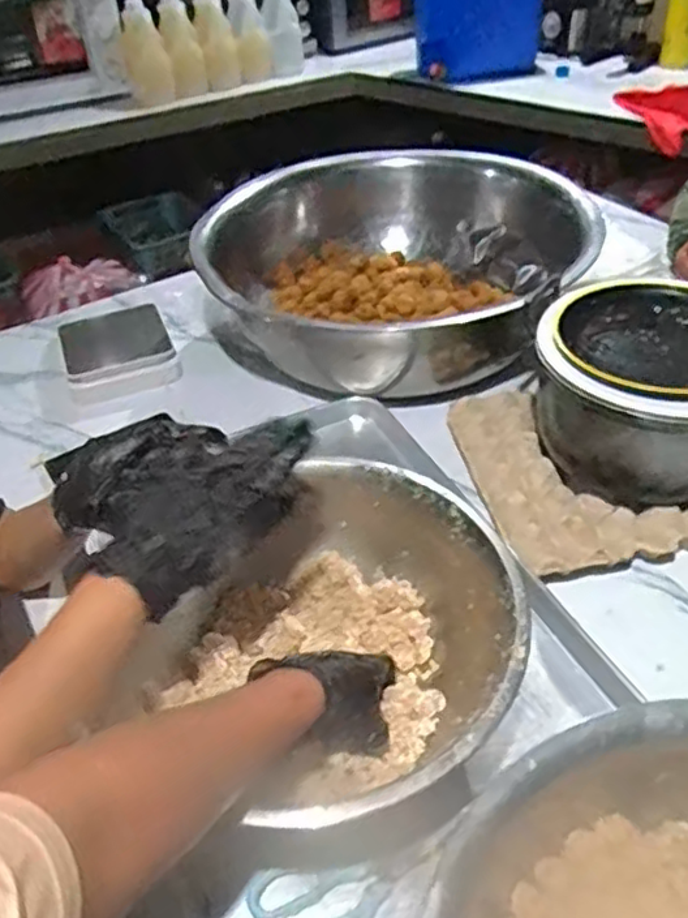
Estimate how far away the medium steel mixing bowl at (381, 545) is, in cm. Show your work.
Edge pixels: (503, 544), (245, 824)
Physical size ≈ 32.5 cm
Size in the image = sqrt((503 - 245)^2 + (824 - 544)^2) = 381 px
Focal length ≈ 770 px
Distance from the camera = focal length * physical size / size in the image = 770 * 32.5 / 381 = 65.7 cm
